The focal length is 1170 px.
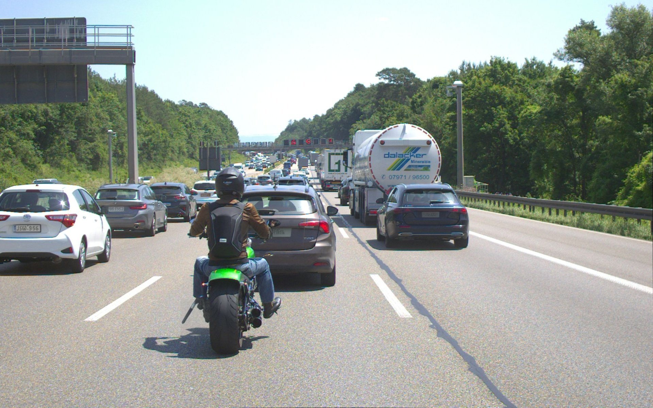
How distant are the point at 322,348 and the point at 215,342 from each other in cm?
129

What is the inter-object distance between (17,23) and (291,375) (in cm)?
4921

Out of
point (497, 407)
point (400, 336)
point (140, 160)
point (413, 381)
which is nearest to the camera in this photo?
point (497, 407)

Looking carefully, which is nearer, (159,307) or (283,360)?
(283,360)

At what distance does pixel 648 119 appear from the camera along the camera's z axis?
68.9m

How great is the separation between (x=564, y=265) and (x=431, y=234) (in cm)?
474

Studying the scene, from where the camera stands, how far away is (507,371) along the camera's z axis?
9729mm

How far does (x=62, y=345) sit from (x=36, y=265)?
10.7 metres

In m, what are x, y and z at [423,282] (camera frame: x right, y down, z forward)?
(1.52, 1.26, 17.95)

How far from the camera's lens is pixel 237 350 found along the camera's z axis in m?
9.89

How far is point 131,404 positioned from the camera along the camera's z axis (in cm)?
811

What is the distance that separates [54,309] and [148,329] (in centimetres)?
249

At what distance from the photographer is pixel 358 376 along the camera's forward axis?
9.25m

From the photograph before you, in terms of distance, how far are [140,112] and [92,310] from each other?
41198mm

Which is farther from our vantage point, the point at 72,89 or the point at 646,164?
the point at 646,164

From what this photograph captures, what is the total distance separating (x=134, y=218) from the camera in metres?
30.9

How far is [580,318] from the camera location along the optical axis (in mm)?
13241

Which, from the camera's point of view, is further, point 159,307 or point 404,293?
point 404,293

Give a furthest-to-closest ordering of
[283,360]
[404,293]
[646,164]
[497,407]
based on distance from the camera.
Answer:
[646,164] → [404,293] → [283,360] → [497,407]

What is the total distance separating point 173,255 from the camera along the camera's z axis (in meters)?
24.2

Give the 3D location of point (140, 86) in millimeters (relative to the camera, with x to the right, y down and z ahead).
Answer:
(-8558, -5260, 54328)

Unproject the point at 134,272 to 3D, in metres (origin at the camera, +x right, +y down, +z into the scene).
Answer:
(-3.16, 1.21, 19.41)

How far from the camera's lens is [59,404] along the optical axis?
318 inches
